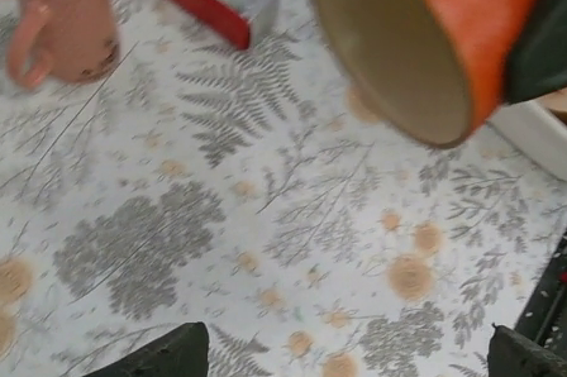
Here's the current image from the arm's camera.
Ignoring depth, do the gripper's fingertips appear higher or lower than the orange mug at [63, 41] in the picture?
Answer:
The gripper's fingertips are lower in the picture.
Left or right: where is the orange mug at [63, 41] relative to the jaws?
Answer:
Left for the orange mug at [63, 41].
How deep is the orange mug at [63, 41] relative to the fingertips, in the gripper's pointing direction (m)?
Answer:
It's 0.289 metres.
